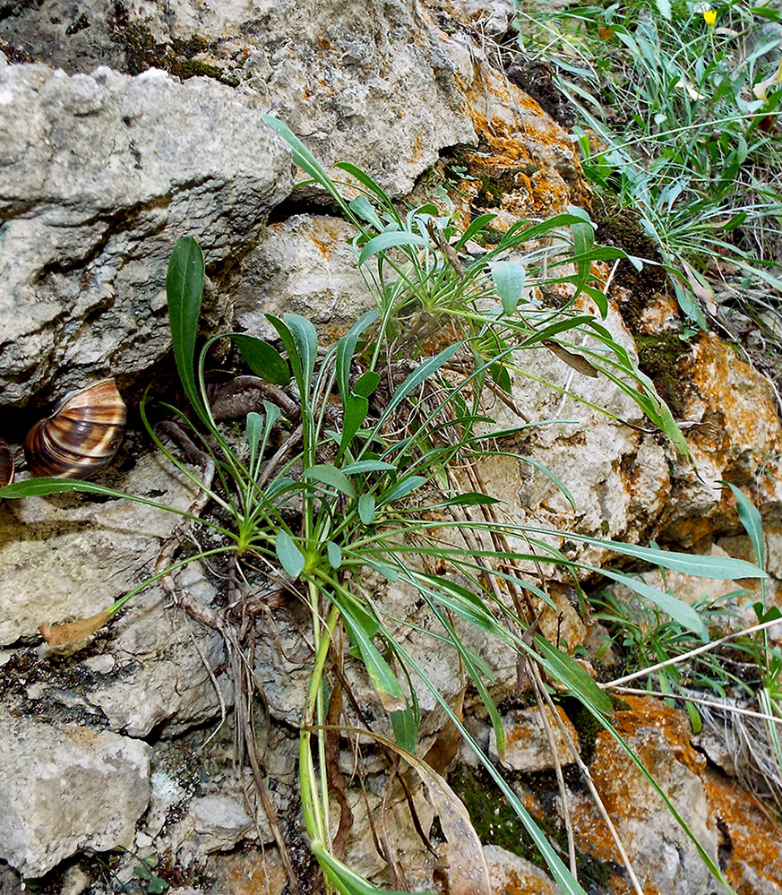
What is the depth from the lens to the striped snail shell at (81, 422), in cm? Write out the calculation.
Edges: (26, 434), (123, 433)
Actual span across the view: about 3.8 cm
Span in pixels = sqrt((123 - 26)^2 + (434 - 433)^2) = 97 px
Focal length: about 820 px
Depth = focal length * actual span / span in pixels = 820 * 3.8 / 97 = 32.1 cm
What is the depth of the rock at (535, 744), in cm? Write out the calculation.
Edges: (488, 742), (579, 742)
Actual span across the view: about 4.3 cm
Span in pixels = 579 - 488 = 91 px
Depth = focal length * actual span / span in pixels = 820 * 4.3 / 91 = 38.7 cm
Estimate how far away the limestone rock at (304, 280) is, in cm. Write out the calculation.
Edges: (234, 304), (375, 304)
Actual span across the view: about 6.9 cm
Span in pixels = 375 - 234 = 141 px
Depth = focal length * actual span / span in pixels = 820 * 6.9 / 141 = 40.1 cm
